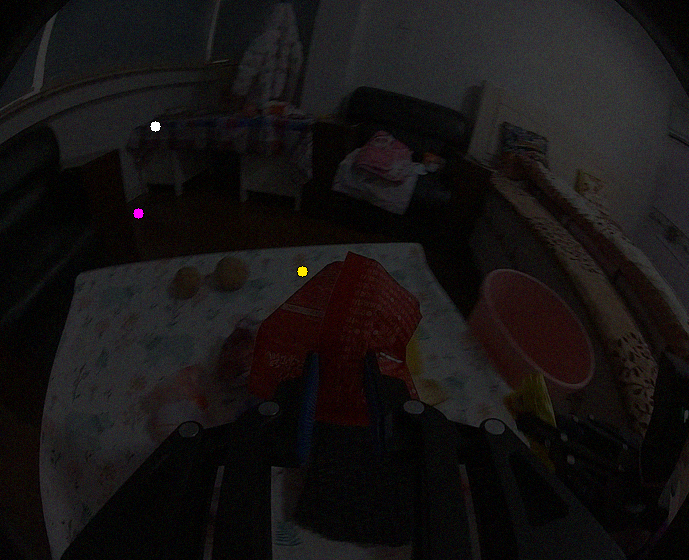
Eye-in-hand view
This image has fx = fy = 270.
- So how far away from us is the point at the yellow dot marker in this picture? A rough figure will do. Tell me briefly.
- It's about 13 inches away.
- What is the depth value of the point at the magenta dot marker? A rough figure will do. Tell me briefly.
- 50 inches, roughly.
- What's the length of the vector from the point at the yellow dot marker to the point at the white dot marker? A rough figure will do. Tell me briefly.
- They're about 68 inches apart.
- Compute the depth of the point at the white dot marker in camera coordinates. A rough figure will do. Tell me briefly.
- 44 inches or so.
